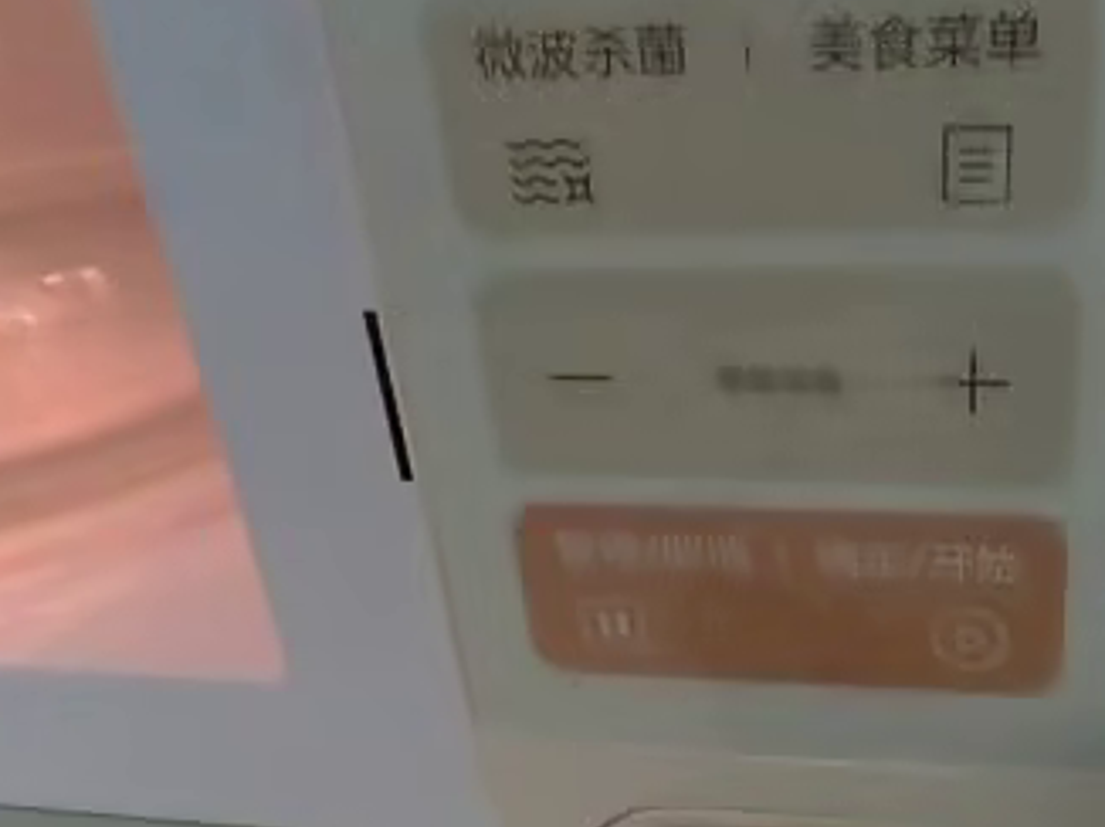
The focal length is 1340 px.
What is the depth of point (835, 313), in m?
0.130
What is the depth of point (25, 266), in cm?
35.8
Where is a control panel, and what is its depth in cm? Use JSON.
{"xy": [777, 174], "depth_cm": 12.3}
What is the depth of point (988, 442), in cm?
13.4
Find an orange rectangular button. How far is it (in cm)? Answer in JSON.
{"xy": [791, 601], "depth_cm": 14.9}
